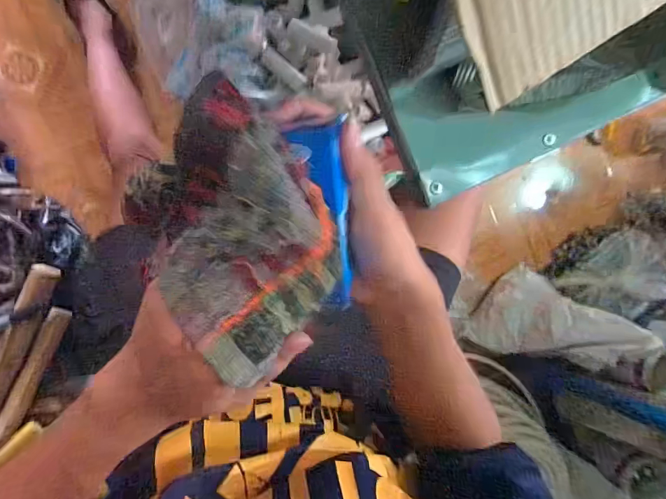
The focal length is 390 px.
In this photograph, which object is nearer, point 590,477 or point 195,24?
point 195,24

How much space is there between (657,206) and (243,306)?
1434mm

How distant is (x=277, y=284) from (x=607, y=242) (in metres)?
1.385

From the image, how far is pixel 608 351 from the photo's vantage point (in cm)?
102.5

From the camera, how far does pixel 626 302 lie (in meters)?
1.158

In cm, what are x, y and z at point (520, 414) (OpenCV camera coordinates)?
(50.2, 45.0, 112.6)

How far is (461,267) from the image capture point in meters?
1.167

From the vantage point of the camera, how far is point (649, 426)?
95.1 cm

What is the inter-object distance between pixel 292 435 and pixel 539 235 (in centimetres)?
107.9

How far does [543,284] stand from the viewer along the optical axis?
1152 millimetres

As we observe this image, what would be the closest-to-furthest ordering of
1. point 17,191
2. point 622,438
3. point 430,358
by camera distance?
point 430,358
point 17,191
point 622,438

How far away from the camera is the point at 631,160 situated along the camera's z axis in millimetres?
1297

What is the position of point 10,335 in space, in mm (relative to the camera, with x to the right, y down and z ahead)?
(-596, 159, 676)

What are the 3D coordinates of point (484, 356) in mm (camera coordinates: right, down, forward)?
(433, 310, 1192)

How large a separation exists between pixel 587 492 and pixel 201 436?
118.9cm

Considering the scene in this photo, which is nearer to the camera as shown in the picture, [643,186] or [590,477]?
[590,477]

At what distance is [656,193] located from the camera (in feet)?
4.111

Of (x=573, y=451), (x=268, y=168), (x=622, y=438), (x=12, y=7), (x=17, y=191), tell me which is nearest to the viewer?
(x=268, y=168)

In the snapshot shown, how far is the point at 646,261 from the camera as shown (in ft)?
3.985

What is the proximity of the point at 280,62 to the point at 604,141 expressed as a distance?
3.914 feet

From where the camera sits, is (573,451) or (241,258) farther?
(573,451)

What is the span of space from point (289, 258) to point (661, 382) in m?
1.203

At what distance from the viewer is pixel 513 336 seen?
115.1 cm
